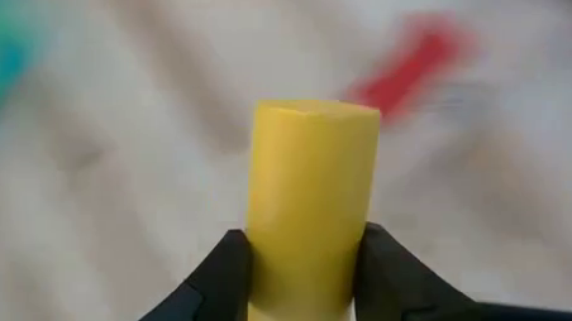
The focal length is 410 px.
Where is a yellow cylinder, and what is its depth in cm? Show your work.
Position in the image: (315, 135)
Opposite edges: (248, 222), (361, 234)
Span in the image = sqrt((361 - 248)**2 + (234 - 222)**2) = 114 px
True span ~ 2.6 cm
Depth = focal length * true span / span in the image = 410 * 2.6 / 114 = 9.4 cm
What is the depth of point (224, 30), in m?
0.29
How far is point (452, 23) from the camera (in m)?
0.23
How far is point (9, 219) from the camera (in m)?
0.44
